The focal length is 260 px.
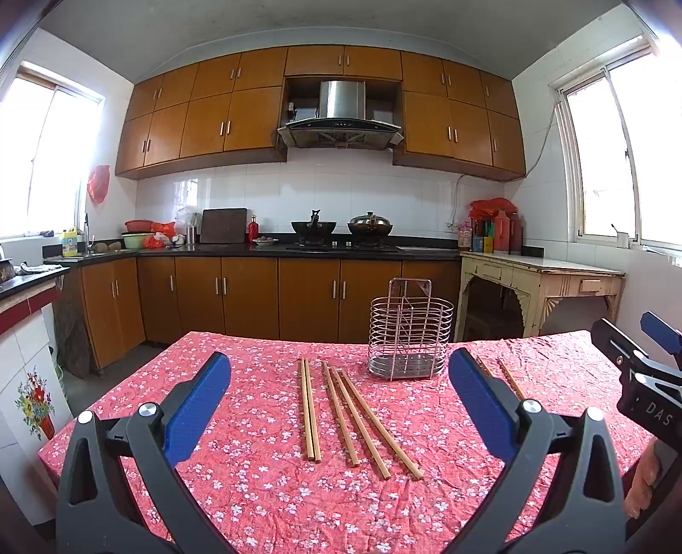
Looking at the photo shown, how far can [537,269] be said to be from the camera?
0.80 metres

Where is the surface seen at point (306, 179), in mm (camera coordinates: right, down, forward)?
(-277, -793, 2021)

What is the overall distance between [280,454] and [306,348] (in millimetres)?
306

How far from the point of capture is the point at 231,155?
171.9cm

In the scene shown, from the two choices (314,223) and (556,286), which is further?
(314,223)

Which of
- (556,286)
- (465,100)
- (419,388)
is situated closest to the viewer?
(419,388)

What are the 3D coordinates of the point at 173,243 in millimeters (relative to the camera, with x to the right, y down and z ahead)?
(-1453, -289, 1953)

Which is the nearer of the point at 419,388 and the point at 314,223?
the point at 419,388

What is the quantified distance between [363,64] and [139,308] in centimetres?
252.3

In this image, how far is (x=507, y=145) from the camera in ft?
5.39

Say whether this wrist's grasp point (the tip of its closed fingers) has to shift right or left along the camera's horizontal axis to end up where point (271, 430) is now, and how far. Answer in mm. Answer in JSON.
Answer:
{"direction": "left", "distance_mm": 88}

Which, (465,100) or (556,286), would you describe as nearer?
(556,286)

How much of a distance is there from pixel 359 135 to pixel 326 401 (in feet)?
5.92

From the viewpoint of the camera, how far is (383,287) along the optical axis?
5.229ft

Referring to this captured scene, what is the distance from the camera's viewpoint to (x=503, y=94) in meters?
1.56

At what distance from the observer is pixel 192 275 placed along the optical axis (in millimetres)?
1543

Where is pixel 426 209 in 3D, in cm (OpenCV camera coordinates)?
(72.2, -57.1, 207.8)

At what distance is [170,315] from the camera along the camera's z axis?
1.59 meters

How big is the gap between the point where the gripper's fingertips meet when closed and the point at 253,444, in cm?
23.2

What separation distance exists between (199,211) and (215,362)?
235.2cm

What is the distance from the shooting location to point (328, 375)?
0.44 metres

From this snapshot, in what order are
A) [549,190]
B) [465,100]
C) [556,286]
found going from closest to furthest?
[556,286]
[549,190]
[465,100]

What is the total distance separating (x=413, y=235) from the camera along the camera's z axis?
2109 millimetres

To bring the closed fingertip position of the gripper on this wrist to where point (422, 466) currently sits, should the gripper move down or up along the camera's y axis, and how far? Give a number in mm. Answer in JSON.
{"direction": "down", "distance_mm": 177}

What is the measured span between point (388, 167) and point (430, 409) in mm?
2026

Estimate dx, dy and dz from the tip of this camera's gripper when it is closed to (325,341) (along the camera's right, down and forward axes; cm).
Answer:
(-9.2, 37.6, 151.4)

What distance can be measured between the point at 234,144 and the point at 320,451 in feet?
6.31
